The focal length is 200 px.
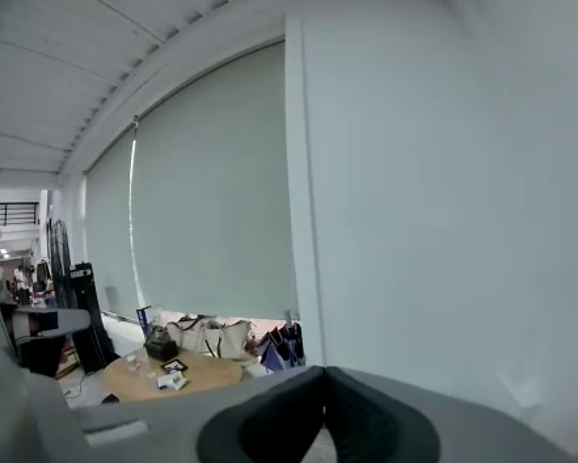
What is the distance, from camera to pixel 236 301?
1.205 m

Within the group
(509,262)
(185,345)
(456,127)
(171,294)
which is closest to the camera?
(509,262)

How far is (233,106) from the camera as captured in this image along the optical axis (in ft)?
4.206

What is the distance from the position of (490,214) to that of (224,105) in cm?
165.8

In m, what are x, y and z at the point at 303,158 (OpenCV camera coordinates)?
(0.058, -0.330, 0.887)

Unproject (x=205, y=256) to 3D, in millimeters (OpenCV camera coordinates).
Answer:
(-570, 155, 1321)

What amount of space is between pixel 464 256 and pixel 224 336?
4.157 ft

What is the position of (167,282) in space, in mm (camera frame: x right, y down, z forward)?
(-1016, 382, 1518)

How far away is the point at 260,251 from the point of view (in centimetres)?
113.4

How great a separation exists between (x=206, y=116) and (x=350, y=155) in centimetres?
116.1

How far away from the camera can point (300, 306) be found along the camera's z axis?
85.5 cm

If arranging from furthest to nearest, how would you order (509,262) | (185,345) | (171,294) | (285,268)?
(171,294)
(185,345)
(285,268)
(509,262)

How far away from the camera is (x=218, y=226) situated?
127.3cm

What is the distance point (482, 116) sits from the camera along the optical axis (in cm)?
58.1

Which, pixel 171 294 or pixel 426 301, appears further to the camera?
pixel 171 294

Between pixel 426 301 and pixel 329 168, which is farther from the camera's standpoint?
pixel 329 168

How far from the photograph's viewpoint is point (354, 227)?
0.791 meters

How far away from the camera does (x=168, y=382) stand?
0.752m

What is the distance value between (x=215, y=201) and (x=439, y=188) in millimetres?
1233

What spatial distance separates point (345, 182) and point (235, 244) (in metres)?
0.740

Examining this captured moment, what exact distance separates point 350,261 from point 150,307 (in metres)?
1.798

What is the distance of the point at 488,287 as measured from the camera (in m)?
0.538

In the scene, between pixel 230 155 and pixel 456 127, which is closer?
pixel 456 127
